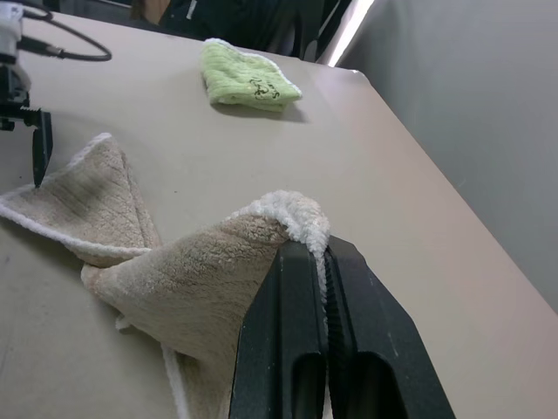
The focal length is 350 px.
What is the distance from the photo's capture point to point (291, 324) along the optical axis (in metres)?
0.06

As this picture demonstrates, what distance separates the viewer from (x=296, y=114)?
639 mm

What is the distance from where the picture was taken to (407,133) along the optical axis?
30.32 inches

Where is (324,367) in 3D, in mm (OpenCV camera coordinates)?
(9, 28, 60)

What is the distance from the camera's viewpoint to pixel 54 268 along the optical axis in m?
0.31

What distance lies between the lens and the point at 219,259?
4.65 inches

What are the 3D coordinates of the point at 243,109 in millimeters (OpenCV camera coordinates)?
(-53, -171, 585)

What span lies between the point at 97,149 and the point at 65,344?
219 millimetres

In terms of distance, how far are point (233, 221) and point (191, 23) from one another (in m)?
0.99

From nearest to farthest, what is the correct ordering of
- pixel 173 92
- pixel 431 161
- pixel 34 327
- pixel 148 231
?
1. pixel 34 327
2. pixel 148 231
3. pixel 173 92
4. pixel 431 161

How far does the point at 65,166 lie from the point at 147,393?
0.829ft

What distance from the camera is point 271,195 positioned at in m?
0.11

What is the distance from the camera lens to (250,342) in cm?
6.3

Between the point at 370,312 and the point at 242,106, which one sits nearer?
the point at 370,312

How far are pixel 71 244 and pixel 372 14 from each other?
1173 millimetres

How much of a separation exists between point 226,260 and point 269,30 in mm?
830

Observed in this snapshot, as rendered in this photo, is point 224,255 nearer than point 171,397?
Yes

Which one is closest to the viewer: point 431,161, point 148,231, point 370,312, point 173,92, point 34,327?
point 370,312

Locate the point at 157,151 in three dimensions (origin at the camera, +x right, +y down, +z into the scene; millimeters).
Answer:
(-151, -75, 442)

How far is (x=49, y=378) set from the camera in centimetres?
26.0

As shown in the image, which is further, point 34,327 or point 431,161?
point 431,161

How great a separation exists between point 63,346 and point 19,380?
3.3 cm

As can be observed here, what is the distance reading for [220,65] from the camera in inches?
22.47
